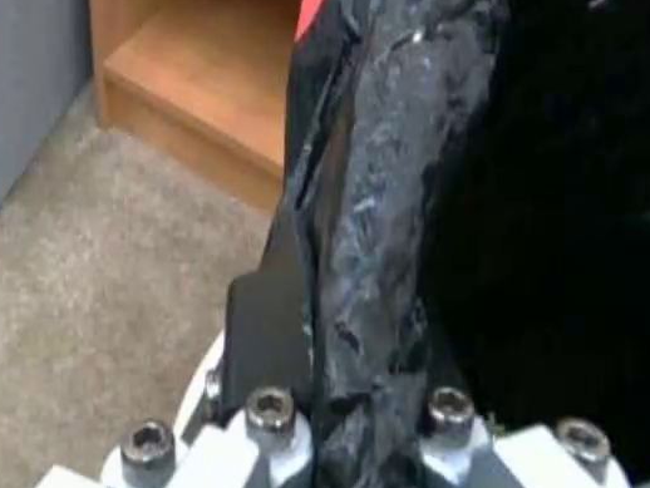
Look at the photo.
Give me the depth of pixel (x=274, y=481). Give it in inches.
3.6
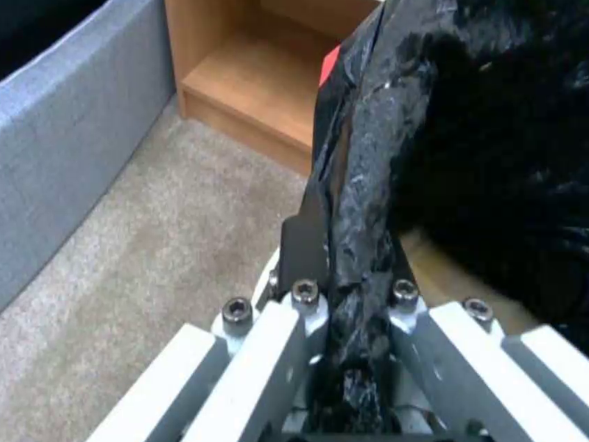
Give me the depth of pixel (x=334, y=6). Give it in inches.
28.2
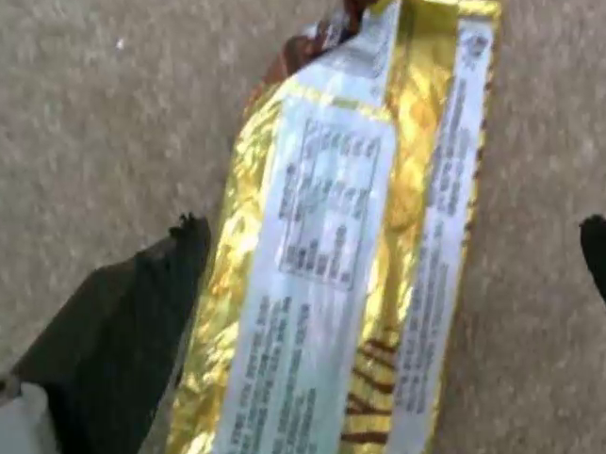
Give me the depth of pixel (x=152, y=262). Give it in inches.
3.9
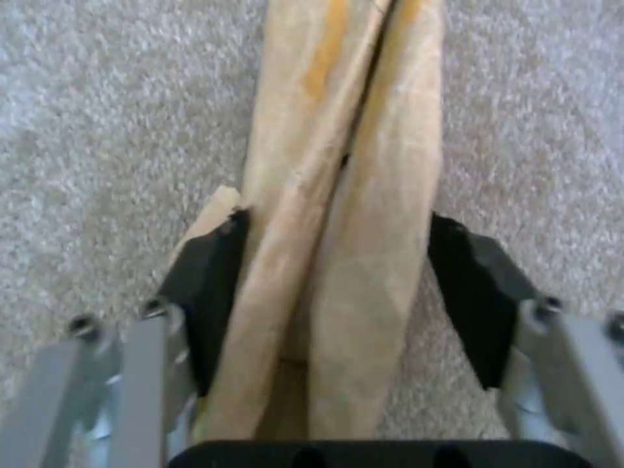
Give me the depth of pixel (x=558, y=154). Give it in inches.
6.2
